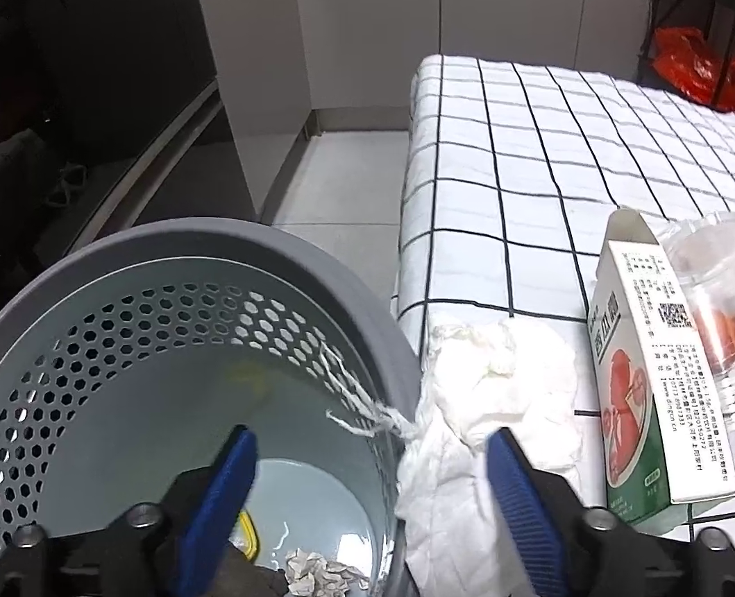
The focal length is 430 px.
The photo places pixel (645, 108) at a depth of 0.337 m.
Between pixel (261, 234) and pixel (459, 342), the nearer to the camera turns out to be pixel (459, 342).
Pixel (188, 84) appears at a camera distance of 0.491 m.
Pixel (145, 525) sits 0.064 m from the camera.
